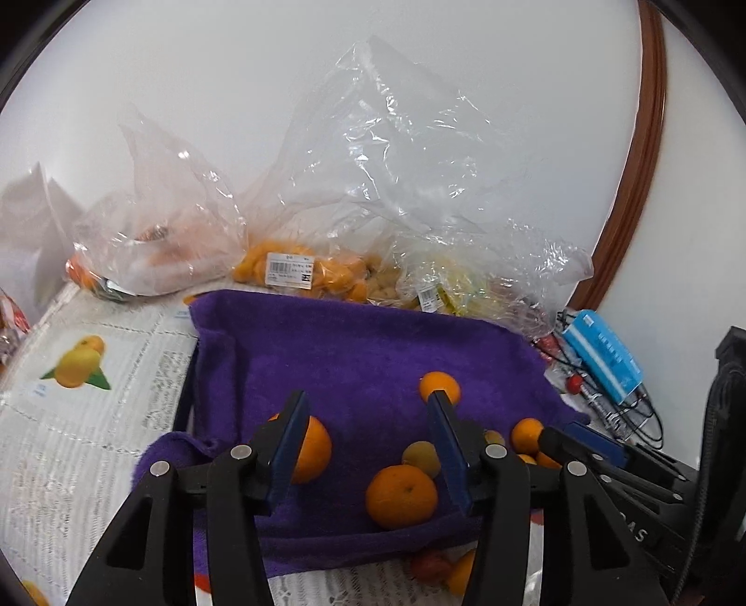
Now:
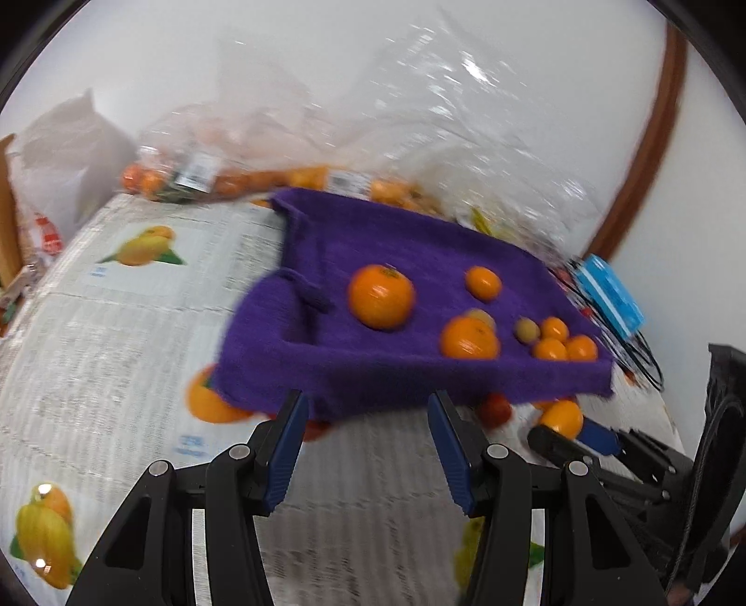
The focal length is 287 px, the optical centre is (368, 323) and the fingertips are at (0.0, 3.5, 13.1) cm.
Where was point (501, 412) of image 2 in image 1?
[431, 572]
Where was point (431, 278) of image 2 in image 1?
[376, 391]
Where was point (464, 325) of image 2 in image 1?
[392, 482]
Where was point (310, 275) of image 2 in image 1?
[221, 417]
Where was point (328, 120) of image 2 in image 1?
[241, 211]
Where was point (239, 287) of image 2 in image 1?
[155, 425]
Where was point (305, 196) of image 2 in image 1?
[228, 299]
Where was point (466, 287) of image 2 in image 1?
[420, 395]
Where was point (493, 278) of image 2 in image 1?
[451, 384]
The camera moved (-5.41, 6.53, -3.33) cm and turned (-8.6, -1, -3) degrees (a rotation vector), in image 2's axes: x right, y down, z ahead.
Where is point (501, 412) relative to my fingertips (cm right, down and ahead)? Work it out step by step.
Same point in image 1: (431, 572)
Lens distortion: too large to triangulate
Estimated depth ≈ 16.3 cm
Right of the camera ≈ 8.5 cm
Down from the camera ≈ 5.7 cm
Offset = (right, down, depth) - fingertips = (8.5, 5.7, 16.3) - (0.0, 3.5, 13.1) = (8.5, 2.2, 3.2) cm
Between the fingers? no
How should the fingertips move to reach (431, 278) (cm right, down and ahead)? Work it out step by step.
Same point in image 1: (376, 391)
Lens distortion: small
Corrected for the turn = (376, 391) rotated by (8.6, 1, 3) degrees = (378, 347)
Parallax in y = 347 - 278 = 69 px
Pixels from centre = 347 - 323 = 24 px
Depth = (focal length · move down - pixels from centre · move ahead) / parallax = (287 · 6.53 - 24 · (-3.33)) / 69 = (1874.11 - (-79.92)) / 69 = 1954.03 / 69 = 28.3 cm
Right of the camera ≈ 6.4 cm
Down from the camera ≈ -4.5 cm
Offset = (right, down, depth) - fingertips = (6.4, -4.5, 28.3) - (0.0, 3.5, 13.1) = (6.4, -8.0, 15.2) cm
Between the fingers? no
